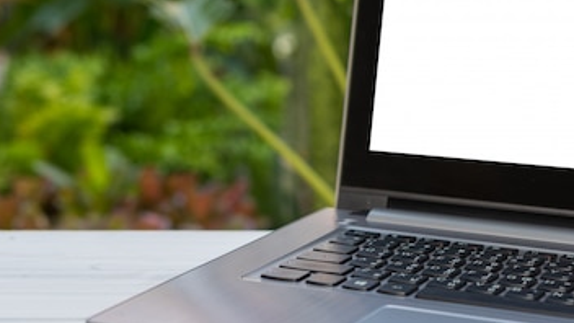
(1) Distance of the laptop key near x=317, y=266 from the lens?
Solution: Approximately 91.0 cm.
